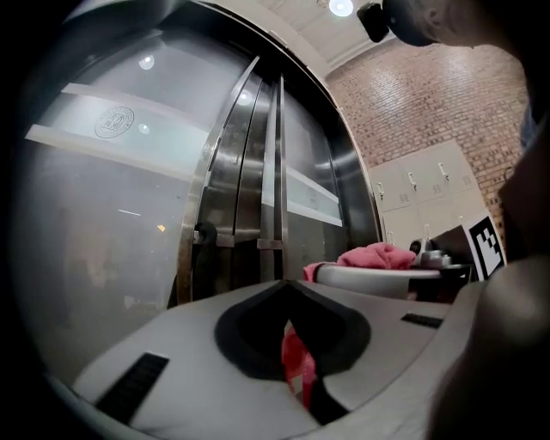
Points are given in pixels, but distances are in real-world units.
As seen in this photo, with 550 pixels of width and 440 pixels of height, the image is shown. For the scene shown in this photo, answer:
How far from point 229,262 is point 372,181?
1.253 meters

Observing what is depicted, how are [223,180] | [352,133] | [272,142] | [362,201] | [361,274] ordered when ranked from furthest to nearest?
[352,133]
[362,201]
[272,142]
[223,180]
[361,274]

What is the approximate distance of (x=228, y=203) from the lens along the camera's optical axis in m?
0.357

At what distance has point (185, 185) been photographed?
29.1 cm

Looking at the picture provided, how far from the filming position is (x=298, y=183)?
26.19 inches

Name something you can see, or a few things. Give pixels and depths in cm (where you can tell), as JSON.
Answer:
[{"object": "brick wall", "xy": [430, 94]}, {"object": "steel handles", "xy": [278, 189], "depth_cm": 41.6}]

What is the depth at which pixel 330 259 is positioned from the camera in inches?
27.78

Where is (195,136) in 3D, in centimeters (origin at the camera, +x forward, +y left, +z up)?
(32.5, 26.7, 25.7)

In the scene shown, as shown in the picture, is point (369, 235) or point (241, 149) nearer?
point (241, 149)

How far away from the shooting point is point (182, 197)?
28.3 centimetres

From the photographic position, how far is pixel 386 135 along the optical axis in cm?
121.2

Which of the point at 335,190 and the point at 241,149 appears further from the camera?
the point at 335,190

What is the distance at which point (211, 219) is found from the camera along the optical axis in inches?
12.45

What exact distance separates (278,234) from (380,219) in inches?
38.30

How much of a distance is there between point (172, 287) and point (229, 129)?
52.1 cm

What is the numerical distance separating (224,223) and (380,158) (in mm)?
1810

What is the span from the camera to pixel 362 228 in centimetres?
85.9

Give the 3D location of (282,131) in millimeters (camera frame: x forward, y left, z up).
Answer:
(493, -9, 366)
